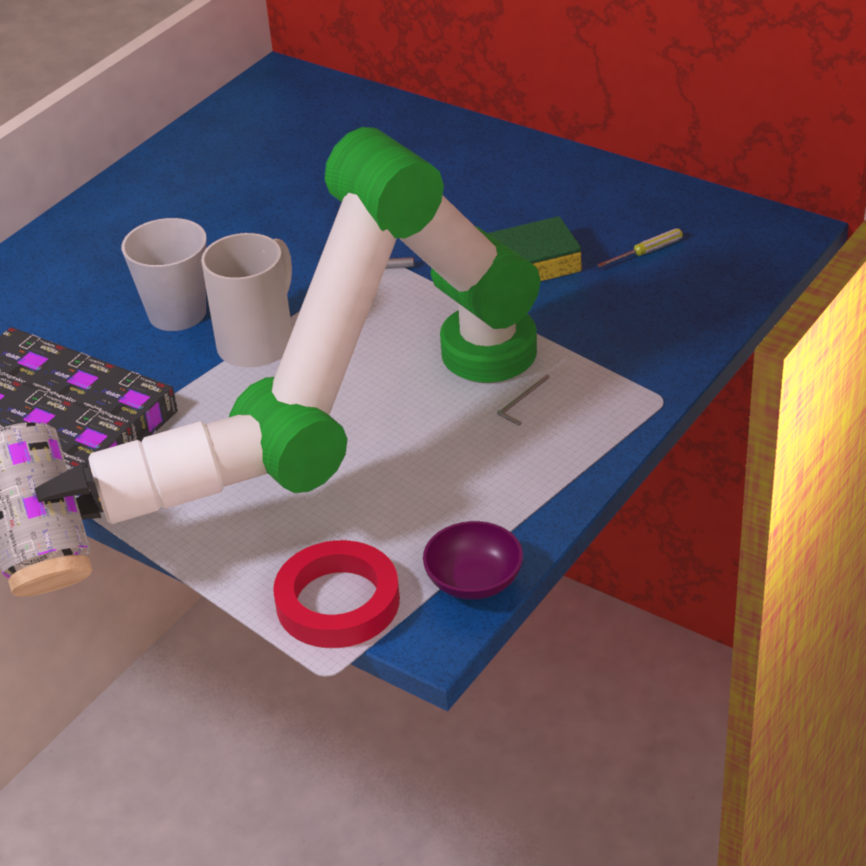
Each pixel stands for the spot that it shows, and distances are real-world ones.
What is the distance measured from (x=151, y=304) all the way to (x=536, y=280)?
427mm

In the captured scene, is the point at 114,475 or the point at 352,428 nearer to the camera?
the point at 114,475

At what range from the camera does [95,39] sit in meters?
4.116

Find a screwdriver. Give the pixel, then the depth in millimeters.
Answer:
[649,245], 2019 millimeters

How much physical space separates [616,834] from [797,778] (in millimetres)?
907

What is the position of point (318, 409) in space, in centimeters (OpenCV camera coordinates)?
(-10.4, -2.2, 163.6)

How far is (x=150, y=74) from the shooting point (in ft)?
7.359

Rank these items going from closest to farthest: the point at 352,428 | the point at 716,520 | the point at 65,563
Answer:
the point at 65,563 < the point at 352,428 < the point at 716,520

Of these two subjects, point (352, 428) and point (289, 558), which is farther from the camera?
point (352, 428)

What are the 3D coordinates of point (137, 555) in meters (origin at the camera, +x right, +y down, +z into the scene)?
(-0.285, 0.118, 1.733)

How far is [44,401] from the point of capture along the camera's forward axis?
183.4 centimetres

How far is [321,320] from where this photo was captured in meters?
1.640

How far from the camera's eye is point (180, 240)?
6.485ft

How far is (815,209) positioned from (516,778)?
34.73 inches

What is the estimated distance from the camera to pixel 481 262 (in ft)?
5.839

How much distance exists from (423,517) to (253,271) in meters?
0.375

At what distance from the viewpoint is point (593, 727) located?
2506 mm

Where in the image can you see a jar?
[33,526]

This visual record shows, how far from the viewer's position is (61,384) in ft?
6.077
